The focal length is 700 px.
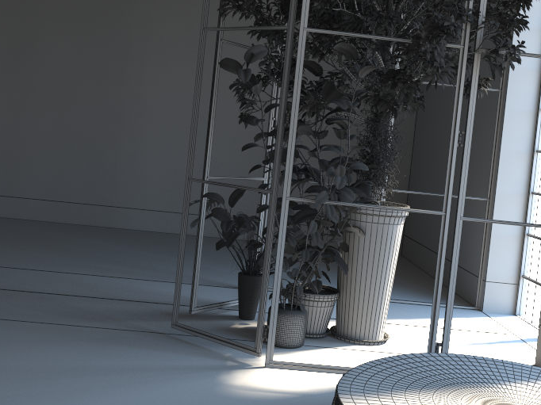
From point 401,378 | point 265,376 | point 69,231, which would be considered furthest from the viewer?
point 69,231

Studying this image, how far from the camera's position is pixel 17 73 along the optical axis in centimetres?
1018

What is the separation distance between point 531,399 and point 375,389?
781mm

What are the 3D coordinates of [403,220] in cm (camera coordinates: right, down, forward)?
(105, 14, 555)

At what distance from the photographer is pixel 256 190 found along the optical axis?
4.76 m

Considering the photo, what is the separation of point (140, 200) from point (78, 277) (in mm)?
3613

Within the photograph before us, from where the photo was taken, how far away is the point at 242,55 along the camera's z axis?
1031 cm

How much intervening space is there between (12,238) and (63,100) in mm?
2521

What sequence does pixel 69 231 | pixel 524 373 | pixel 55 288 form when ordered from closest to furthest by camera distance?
pixel 524 373 < pixel 55 288 < pixel 69 231

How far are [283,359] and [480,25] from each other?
104 inches

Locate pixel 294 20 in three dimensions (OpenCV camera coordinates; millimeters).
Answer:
(159, -1200, 4569)

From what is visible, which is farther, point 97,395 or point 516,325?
point 516,325

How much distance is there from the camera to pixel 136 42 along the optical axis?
10223 mm

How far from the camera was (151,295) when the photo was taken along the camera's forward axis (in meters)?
6.46

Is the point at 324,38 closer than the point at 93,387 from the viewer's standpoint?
No

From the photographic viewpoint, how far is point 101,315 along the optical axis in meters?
5.59

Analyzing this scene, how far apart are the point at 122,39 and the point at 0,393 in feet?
23.8

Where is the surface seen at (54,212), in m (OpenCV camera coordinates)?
(-3.18, 0.14, 10.39)

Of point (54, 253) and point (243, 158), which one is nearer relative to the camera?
point (54, 253)

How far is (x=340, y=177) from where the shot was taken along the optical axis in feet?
14.8

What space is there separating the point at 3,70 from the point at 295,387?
7.67 metres

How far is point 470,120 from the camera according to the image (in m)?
4.65

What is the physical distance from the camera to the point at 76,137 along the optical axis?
33.8ft
